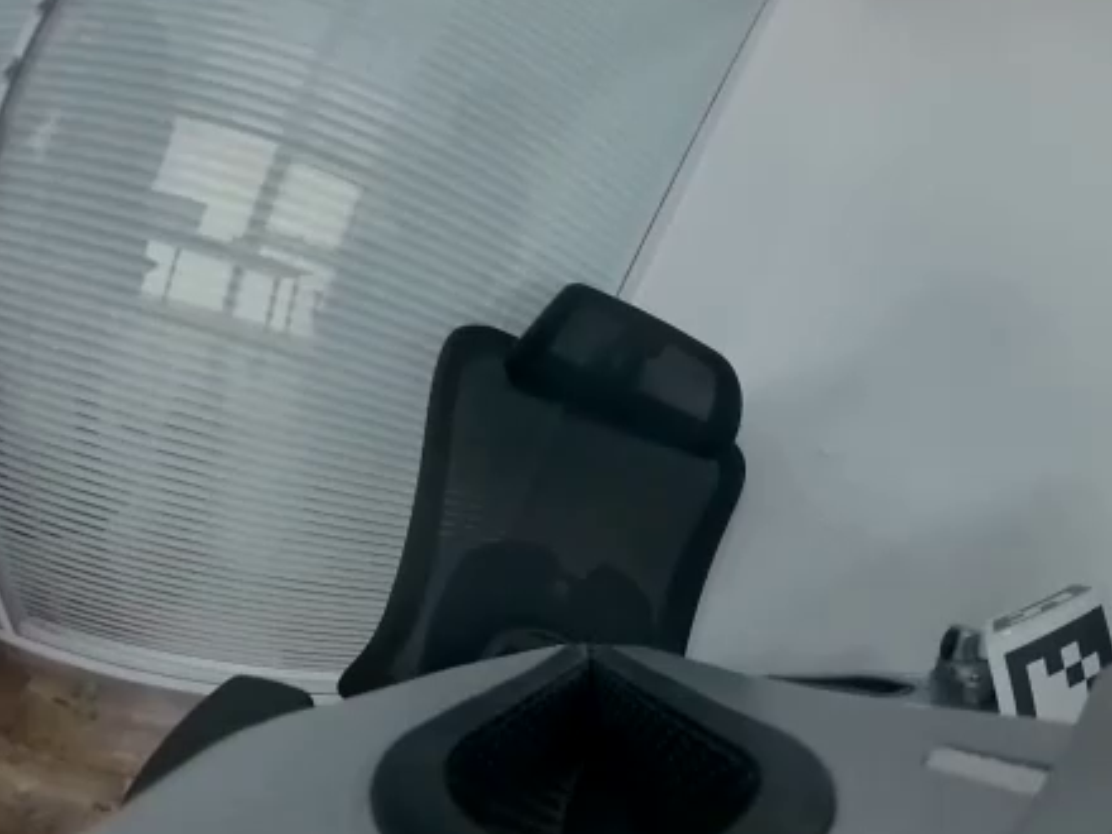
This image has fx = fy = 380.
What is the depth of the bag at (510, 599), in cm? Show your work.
Physical span ≈ 27.6 cm
Edge pixels: (435, 610), (631, 583)
Span in the image = √((631 − 435)² + (610 − 583)²) = 198 px
Depth = focal length × physical span ÷ span in the image = 380 × 27.6 ÷ 198 = 53.0 cm
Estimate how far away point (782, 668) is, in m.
0.545
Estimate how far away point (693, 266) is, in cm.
62.6
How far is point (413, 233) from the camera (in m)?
0.441
